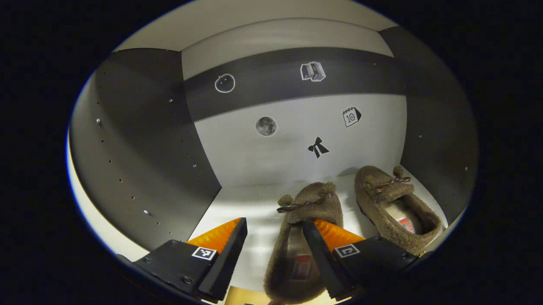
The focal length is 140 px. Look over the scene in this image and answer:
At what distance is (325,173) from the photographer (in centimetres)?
29.5

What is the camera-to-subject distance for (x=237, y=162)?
0.303m

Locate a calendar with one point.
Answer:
(351, 116)

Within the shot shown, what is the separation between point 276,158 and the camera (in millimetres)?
290

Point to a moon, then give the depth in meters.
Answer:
(266, 126), 0.260 meters

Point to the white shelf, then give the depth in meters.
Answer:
(242,200), 0.282 meters

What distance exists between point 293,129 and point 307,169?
105mm

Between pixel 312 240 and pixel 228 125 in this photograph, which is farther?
pixel 228 125

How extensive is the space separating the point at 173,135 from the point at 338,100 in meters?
0.318

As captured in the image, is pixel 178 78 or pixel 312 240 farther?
pixel 178 78

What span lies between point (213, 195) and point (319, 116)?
1.031ft

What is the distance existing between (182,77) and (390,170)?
55.8 cm

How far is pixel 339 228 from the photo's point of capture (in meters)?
0.097

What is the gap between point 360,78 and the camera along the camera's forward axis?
0.620 ft

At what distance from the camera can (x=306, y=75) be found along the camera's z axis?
207mm

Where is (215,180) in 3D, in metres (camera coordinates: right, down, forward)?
(-0.144, 0.080, 0.329)

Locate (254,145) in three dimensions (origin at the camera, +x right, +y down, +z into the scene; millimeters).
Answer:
(-34, -16, 281)

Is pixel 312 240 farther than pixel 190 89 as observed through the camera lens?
No

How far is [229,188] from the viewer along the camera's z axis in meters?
0.335

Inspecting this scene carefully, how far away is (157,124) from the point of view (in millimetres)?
171

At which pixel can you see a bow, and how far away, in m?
[318, 147], 0.269 m
